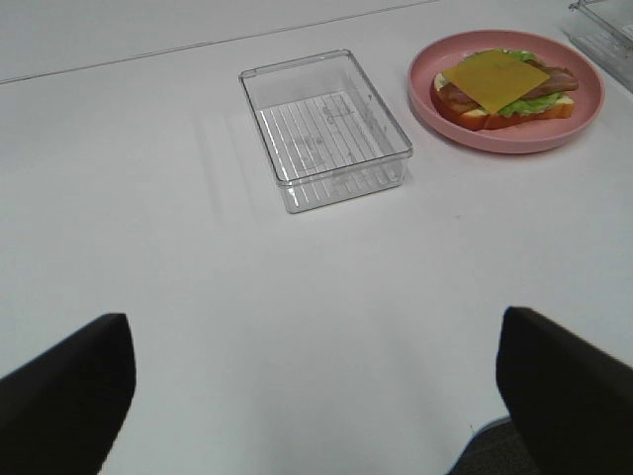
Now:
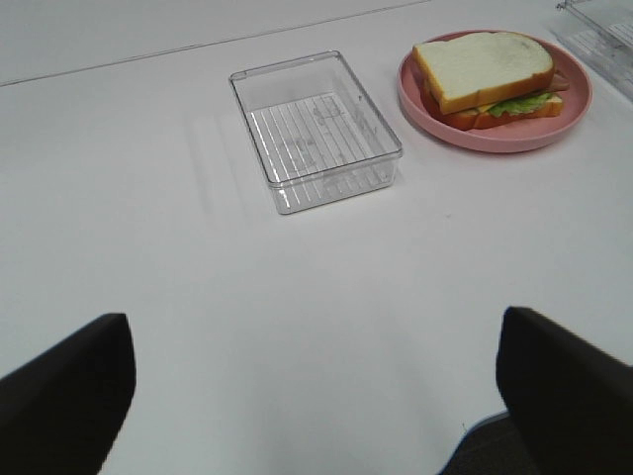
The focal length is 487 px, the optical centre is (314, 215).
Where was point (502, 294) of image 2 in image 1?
[511, 296]
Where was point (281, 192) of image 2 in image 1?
[290, 191]
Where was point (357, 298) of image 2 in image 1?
[365, 298]
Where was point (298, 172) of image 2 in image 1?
[307, 171]
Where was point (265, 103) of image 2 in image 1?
[275, 101]
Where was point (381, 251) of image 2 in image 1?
[389, 251]
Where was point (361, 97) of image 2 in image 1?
[371, 96]
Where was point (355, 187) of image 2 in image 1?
[364, 186]
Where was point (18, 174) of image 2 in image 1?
[29, 170]
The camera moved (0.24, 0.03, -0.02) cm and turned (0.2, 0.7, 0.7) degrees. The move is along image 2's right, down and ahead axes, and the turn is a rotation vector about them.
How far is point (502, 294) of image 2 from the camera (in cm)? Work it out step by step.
Same point in image 1: (511, 296)
Lens distortion: small
Without the rotation = (511, 296) rotated by (-0.2, -0.7, -0.7) degrees = (505, 295)
Parallax in x = 505 - 502 = 3 px, too small to triangulate
Estimated depth ≈ 40.7 cm
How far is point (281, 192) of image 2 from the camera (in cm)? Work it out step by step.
Same point in image 1: (290, 191)
Lens distortion: small
Without the rotation = (290, 191) rotated by (-0.2, -0.7, -0.7) degrees = (284, 193)
Parallax in x = 284 - 281 = 3 px, too small to triangulate
Estimated depth ≈ 45.4 cm
